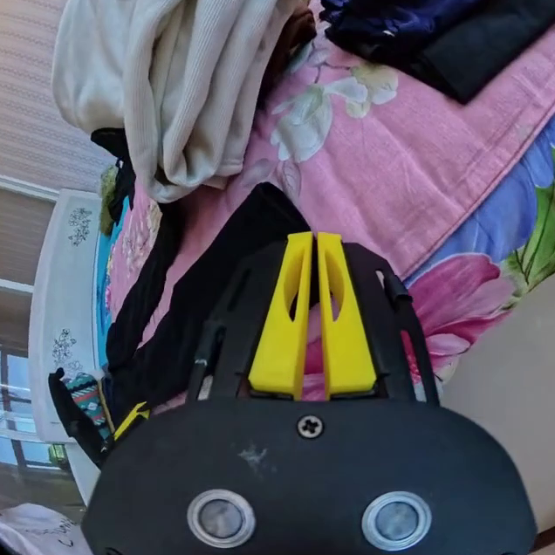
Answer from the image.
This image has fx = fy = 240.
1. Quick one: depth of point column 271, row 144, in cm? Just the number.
20.7
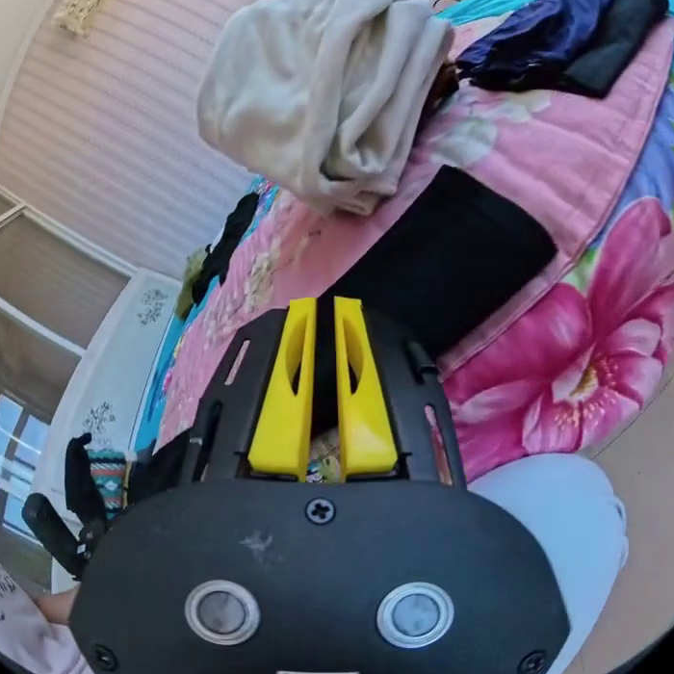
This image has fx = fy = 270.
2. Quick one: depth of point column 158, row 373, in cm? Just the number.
122.0
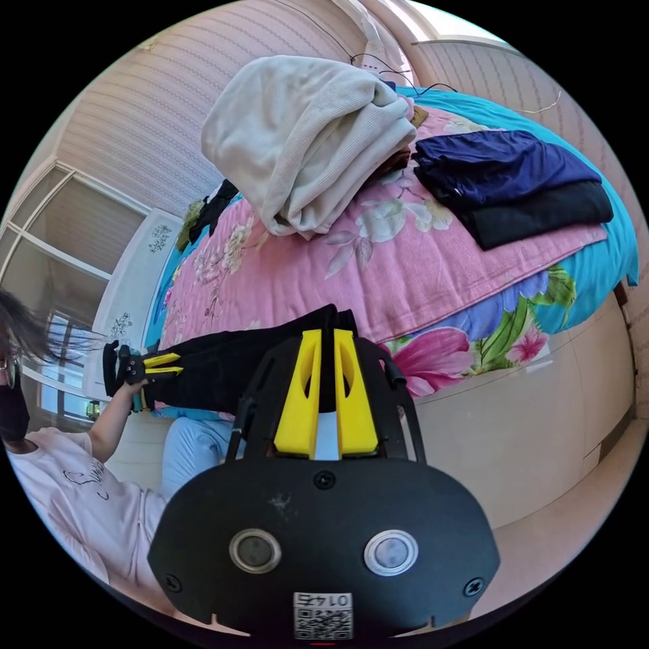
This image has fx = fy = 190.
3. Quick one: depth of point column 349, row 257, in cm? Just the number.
22.8
